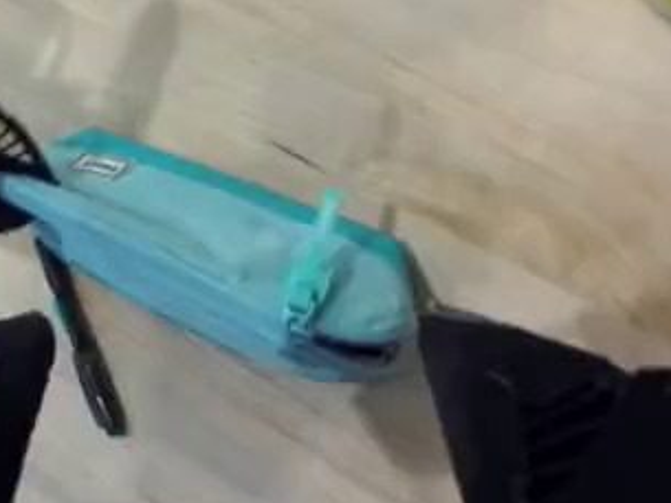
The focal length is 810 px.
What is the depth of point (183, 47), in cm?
46.4
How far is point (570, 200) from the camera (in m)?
0.38
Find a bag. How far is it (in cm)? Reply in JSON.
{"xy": [247, 264], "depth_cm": 35.0}
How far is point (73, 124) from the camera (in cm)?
49.2
